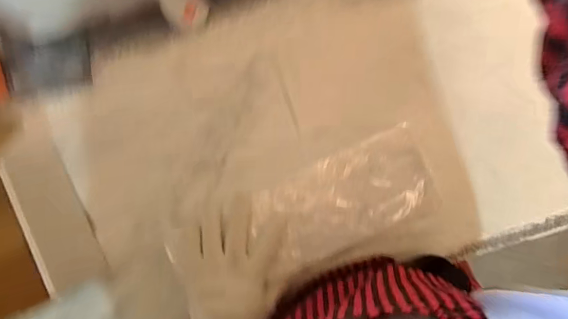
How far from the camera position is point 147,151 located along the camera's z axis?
0.55m

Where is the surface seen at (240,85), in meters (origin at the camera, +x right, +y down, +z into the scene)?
(-0.056, -0.097, 0.536)

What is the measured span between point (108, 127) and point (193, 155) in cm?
12.5

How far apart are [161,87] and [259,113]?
135 mm

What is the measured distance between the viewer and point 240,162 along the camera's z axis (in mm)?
526

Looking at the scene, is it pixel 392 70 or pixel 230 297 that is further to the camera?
pixel 392 70

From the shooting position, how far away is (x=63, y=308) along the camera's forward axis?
588 mm

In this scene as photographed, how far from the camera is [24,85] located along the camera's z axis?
1.957 feet

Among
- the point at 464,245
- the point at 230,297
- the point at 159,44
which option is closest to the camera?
the point at 230,297

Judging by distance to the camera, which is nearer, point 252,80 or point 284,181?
point 284,181

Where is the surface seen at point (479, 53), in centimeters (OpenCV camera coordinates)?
(23.1, -12.6, 48.6)

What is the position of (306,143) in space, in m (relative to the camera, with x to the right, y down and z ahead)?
(0.029, -0.021, 0.519)

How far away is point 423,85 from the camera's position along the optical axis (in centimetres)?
50.9

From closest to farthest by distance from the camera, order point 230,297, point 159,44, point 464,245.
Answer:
point 230,297 < point 464,245 < point 159,44

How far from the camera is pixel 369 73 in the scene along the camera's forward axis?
1.714ft

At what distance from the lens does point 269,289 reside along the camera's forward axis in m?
0.47

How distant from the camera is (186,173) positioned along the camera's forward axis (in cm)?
54.4

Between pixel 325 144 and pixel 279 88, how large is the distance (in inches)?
3.66

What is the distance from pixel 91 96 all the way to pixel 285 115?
27.6cm

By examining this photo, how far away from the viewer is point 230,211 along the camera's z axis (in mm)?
467

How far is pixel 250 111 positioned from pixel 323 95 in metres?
0.10

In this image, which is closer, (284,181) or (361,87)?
(284,181)

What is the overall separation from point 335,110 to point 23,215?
14.99 inches
